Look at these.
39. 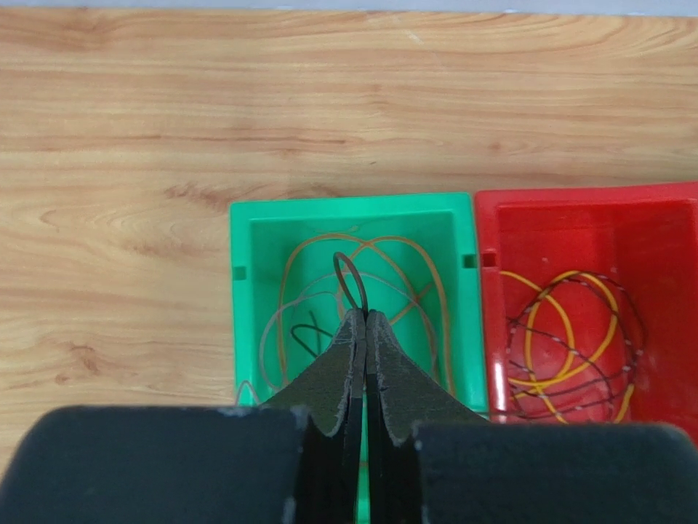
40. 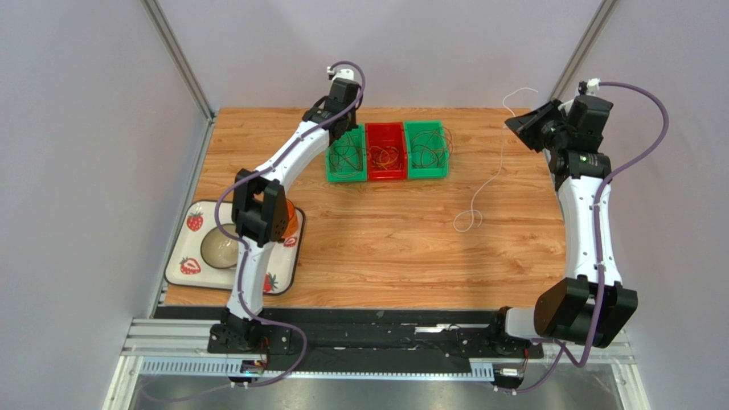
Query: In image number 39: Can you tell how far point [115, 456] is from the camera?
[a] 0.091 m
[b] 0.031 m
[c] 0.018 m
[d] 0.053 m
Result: [b]
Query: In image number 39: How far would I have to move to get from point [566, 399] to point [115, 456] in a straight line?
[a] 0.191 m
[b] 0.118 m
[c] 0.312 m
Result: [c]
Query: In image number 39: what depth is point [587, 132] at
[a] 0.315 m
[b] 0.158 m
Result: [a]
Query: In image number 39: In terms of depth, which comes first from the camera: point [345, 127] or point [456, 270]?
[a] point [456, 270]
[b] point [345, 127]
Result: [a]
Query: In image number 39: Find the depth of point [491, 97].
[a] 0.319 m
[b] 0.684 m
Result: [a]
